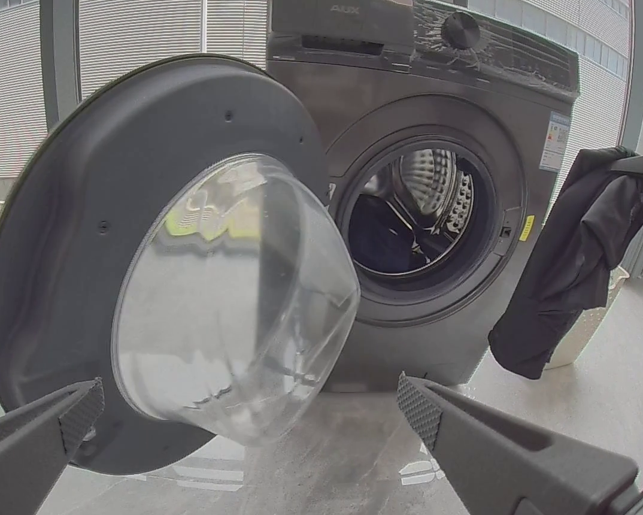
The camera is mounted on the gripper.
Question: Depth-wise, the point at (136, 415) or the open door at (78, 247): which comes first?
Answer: The open door at (78, 247)

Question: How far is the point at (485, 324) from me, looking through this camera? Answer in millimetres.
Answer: Roughly 727 millimetres

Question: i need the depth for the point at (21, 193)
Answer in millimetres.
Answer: Roughly 115 millimetres

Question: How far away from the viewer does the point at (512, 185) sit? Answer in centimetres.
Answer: Roughly 56 centimetres

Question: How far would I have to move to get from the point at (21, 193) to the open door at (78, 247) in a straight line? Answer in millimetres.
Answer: Roughly 45 millimetres

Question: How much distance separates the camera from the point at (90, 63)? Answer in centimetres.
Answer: Roughly 86 centimetres

